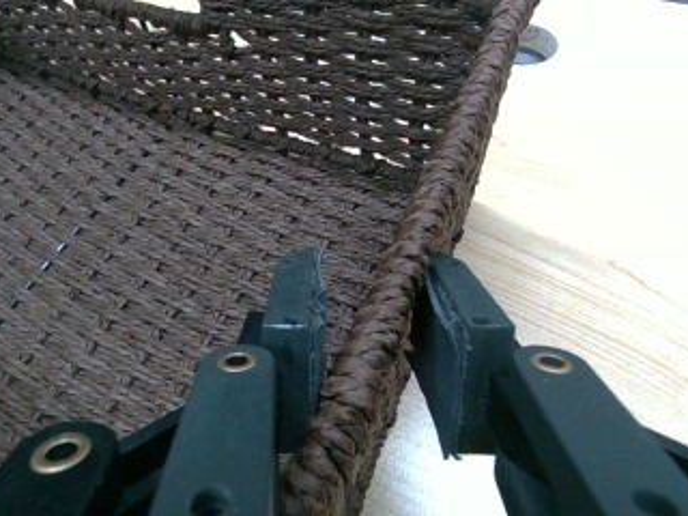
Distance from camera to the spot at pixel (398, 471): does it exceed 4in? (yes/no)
yes
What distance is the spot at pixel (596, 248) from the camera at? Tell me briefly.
8.9in from the camera.
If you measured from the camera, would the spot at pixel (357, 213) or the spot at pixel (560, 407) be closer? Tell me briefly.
The spot at pixel (560, 407) is closest.
